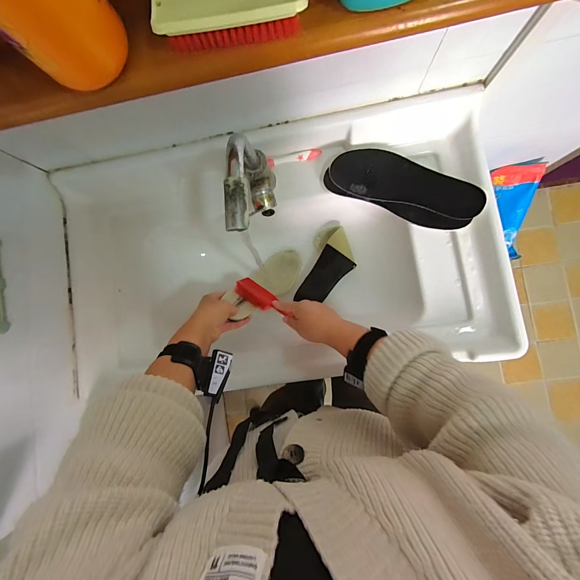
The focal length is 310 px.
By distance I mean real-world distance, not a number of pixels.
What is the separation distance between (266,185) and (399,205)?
0.867 feet

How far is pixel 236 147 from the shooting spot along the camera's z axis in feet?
1.274

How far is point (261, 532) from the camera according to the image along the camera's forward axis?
22.1 centimetres

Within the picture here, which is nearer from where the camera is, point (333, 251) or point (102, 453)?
point (102, 453)

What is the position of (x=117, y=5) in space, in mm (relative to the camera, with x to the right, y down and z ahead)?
(-157, -259, 262)

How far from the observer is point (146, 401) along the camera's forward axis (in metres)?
0.337

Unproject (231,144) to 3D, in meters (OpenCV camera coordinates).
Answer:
(-0.077, -0.192, 0.391)

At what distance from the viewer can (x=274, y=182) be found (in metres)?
0.635

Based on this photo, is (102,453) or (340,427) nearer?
(102,453)

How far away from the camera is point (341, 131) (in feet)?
1.889

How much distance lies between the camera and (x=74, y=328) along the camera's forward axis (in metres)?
0.624

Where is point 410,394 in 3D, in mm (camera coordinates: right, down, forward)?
(138, 119, 363)

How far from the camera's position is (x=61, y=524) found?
0.234 meters

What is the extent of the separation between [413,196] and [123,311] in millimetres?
648

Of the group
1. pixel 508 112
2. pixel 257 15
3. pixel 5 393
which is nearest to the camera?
pixel 257 15

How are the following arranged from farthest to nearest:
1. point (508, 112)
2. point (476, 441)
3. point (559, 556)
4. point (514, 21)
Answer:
point (508, 112) → point (514, 21) → point (476, 441) → point (559, 556)

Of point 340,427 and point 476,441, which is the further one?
point 340,427

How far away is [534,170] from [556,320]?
0.765 m

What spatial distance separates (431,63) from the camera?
46.5 cm

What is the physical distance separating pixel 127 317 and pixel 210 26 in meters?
0.579

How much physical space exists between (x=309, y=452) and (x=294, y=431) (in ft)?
0.155

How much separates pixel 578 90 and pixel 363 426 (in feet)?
3.248

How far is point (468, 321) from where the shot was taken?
0.584m
